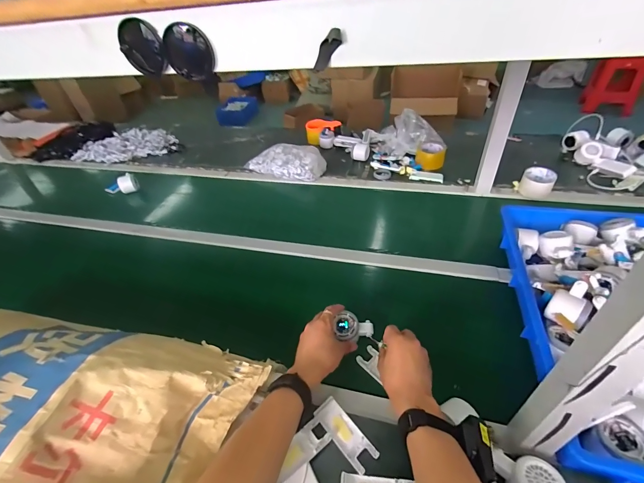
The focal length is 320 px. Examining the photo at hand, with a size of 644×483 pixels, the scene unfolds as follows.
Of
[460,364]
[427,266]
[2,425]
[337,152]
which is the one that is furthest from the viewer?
[337,152]

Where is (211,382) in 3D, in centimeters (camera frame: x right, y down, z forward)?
(-14.7, 18.8, 42.3)

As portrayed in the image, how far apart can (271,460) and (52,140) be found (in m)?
2.08

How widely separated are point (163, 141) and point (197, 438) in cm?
145.7

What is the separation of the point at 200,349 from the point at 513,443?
1.530 ft

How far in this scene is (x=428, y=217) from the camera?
1023 millimetres

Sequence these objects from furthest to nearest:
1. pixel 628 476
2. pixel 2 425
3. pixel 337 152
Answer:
pixel 337 152 → pixel 628 476 → pixel 2 425

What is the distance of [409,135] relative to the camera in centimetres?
121.2

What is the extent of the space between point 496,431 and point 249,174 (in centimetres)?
106.2

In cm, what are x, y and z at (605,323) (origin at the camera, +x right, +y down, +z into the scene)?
(25.0, 7.3, 28.0)

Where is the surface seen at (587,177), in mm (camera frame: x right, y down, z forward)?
(846, -203, 1011)

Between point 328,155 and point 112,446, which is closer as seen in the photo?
point 112,446

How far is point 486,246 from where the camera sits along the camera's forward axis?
3.380 feet

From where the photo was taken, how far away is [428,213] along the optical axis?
40.15 inches

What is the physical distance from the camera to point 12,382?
38.6cm

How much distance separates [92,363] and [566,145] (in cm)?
149.3

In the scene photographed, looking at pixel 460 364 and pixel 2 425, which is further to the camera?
pixel 460 364

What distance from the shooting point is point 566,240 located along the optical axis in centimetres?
66.0

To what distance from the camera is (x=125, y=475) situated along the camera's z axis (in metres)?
0.36

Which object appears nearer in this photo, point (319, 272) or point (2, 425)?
point (2, 425)

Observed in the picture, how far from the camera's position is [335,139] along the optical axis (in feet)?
4.26

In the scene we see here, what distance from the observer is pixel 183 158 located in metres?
1.44

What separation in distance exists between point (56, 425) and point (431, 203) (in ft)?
3.20
